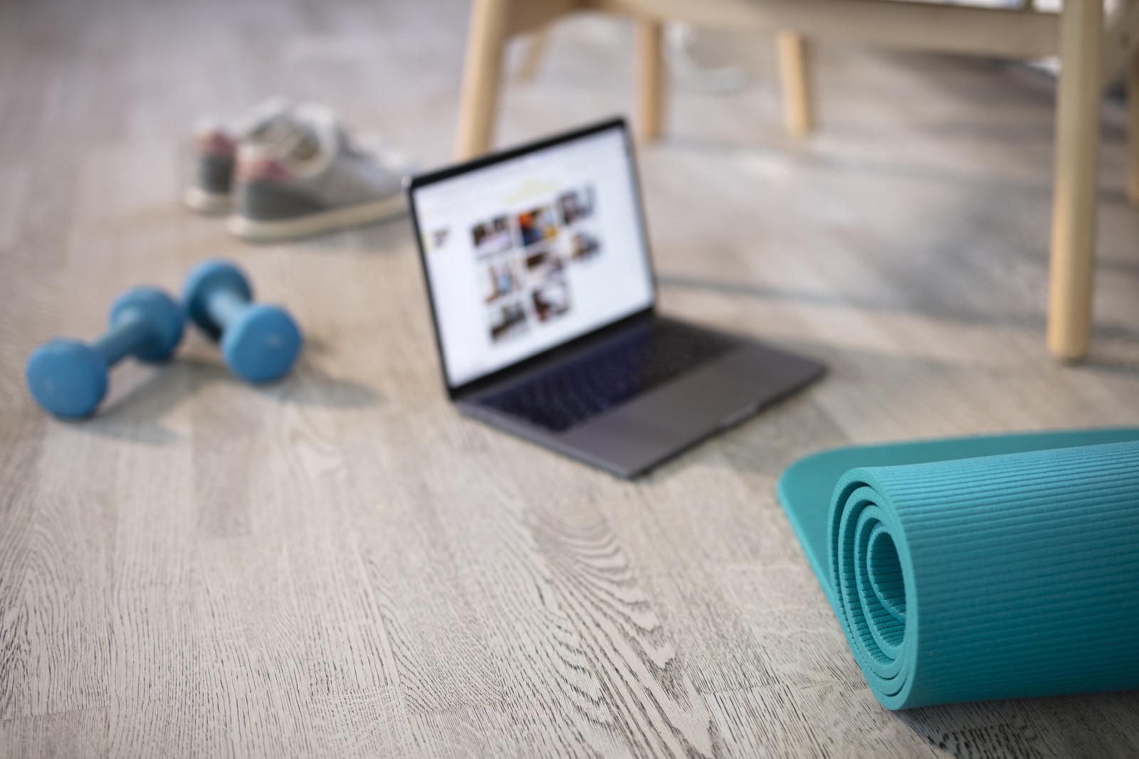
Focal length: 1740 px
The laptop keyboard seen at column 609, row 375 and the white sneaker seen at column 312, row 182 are 1.6 ft apart.
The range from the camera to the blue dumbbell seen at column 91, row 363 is 5.0 ft.
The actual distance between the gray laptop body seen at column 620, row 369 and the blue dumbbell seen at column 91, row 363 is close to 1.6 ft.
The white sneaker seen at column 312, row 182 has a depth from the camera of 6.3 ft.
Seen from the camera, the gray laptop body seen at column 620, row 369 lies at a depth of 5.3 ft.
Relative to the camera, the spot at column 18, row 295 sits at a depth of 5.8 ft.
